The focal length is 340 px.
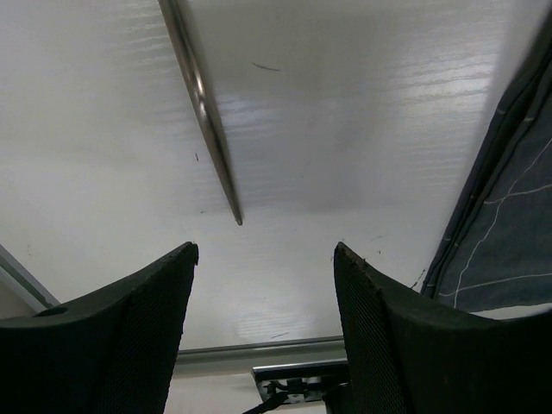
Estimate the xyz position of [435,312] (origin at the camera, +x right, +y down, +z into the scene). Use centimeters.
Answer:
(3.6, 2.3, 7.5)

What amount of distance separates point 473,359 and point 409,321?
0.73 inches

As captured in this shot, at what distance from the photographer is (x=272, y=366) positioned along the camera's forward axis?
32.9 centimetres

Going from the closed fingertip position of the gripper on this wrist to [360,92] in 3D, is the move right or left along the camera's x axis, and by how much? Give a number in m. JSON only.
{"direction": "right", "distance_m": 0.044}

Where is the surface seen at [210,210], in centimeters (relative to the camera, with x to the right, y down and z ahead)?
(-3.8, 0.0, 19.4)

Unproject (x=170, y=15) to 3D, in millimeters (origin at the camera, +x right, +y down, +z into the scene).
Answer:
(-39, -72, 125)

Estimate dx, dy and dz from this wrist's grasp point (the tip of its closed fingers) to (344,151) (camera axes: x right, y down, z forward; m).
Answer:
(0.040, -0.046, 0.020)

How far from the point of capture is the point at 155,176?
176 millimetres

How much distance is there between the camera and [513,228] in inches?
8.05

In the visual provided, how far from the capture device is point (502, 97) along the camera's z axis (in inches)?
6.01

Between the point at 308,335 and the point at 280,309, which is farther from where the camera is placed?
the point at 308,335

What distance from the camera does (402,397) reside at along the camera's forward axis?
0.230 ft

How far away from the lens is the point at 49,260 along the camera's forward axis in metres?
0.218

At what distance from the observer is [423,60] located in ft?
0.460

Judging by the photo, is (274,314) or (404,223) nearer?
(404,223)

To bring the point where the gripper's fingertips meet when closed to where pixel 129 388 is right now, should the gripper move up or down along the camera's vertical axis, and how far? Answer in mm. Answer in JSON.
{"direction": "down", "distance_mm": 28}

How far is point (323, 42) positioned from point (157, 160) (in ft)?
0.314

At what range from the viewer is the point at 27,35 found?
0.421 feet

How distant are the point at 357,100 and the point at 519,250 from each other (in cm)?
16.1

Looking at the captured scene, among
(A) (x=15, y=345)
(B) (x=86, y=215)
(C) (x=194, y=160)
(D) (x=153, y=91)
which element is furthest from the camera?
(B) (x=86, y=215)

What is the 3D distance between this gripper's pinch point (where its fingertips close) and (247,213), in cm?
5.1

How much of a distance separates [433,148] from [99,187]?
0.574 ft

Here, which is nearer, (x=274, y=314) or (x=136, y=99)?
(x=136, y=99)

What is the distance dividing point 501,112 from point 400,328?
5.42 inches

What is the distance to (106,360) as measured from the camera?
74 mm

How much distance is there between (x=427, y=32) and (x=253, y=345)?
10.91 inches

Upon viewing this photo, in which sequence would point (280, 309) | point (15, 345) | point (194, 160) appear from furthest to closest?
point (280, 309), point (194, 160), point (15, 345)
